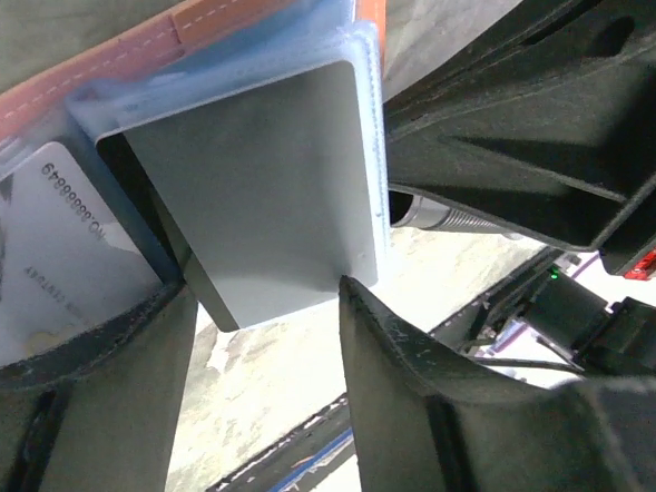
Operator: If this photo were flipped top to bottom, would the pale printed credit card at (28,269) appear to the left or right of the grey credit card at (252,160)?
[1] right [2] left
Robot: 2
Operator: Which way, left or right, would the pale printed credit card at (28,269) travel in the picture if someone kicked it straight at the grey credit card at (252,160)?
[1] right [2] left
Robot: 1
